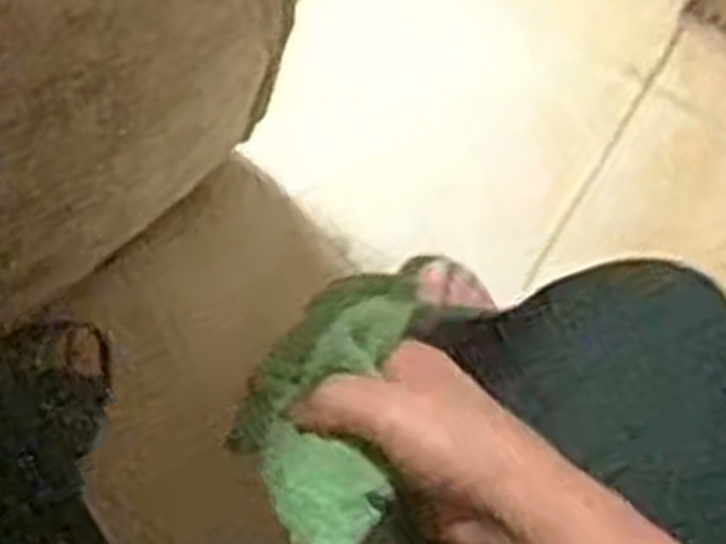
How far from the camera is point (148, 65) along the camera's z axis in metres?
0.779

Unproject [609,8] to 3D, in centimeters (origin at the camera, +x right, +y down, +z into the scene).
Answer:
(21.4, -23.5, 125.0)

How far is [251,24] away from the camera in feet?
2.841

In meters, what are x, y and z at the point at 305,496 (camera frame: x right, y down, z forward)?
(-0.026, 0.099, 0.581)

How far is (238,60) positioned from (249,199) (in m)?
0.231

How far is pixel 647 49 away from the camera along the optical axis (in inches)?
48.77

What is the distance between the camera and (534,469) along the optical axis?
57.8 centimetres

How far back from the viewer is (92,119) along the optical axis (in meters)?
0.784

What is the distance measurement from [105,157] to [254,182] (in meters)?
0.263

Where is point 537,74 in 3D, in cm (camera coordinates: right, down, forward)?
(15.1, -17.7, 124.3)

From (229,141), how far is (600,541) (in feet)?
1.761

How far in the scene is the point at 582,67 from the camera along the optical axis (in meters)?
1.240

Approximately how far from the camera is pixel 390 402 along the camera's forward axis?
58.4 centimetres

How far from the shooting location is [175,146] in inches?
36.70

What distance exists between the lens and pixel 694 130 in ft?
4.049
